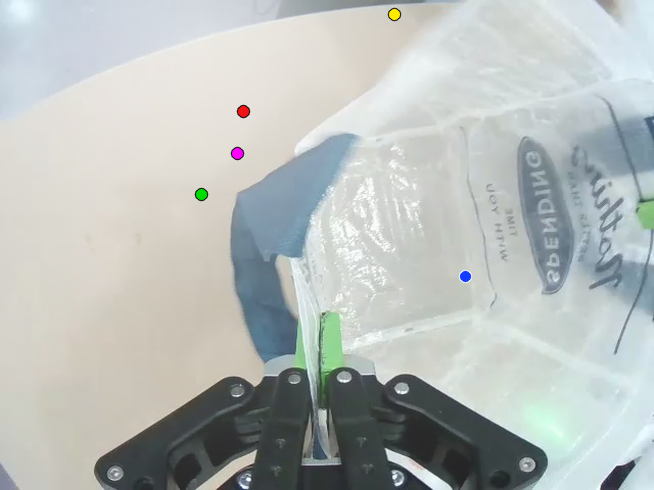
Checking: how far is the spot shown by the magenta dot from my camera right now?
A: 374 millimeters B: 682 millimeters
A

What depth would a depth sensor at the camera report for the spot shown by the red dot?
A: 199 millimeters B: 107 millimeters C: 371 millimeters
C

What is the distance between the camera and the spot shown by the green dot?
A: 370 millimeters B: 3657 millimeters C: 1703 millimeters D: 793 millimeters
A

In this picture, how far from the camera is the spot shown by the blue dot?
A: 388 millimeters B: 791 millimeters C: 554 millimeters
A

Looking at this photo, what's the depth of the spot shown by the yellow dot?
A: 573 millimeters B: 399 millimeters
B

